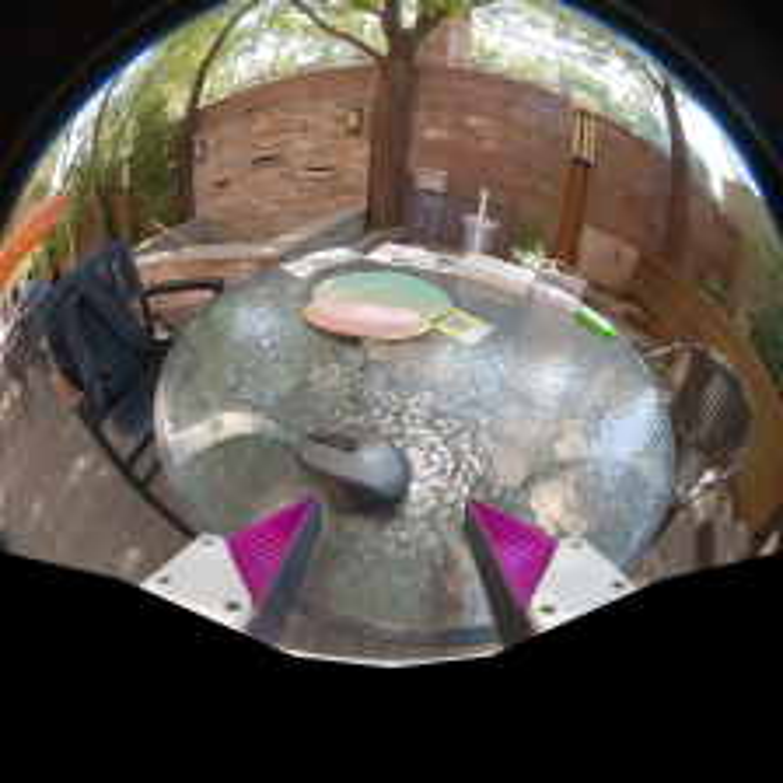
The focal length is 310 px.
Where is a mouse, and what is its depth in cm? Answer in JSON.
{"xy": [358, 463], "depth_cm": 20.8}
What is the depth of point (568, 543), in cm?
9.5
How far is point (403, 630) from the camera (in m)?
0.145
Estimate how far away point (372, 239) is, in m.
2.474
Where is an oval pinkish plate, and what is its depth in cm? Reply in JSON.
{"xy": [365, 309], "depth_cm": 39.3}
